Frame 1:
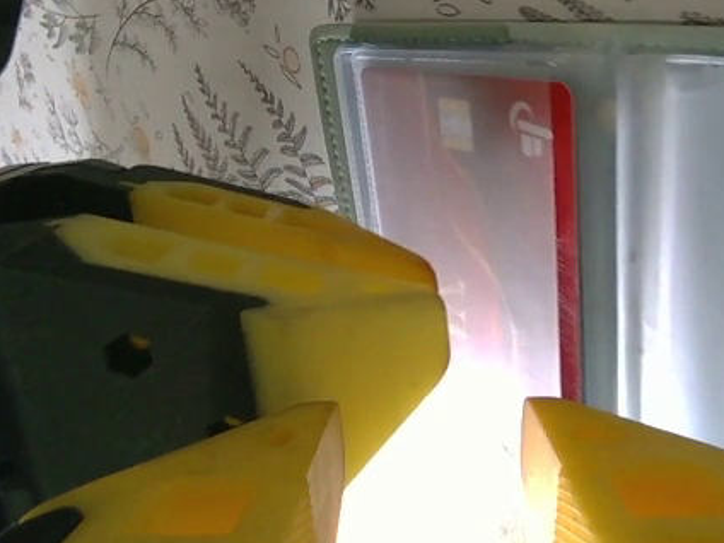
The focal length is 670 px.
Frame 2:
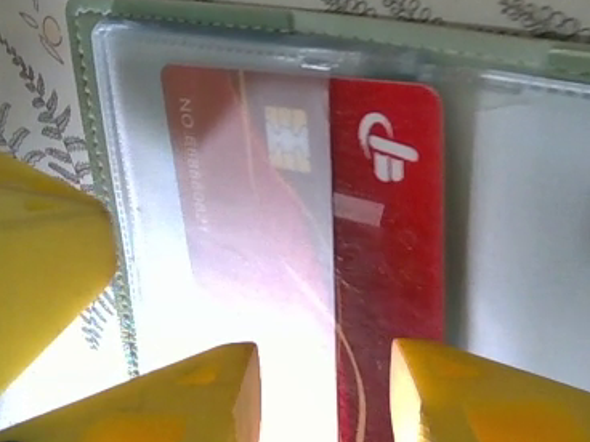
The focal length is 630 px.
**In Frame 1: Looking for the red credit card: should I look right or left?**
Right.

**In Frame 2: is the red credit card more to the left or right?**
Right.

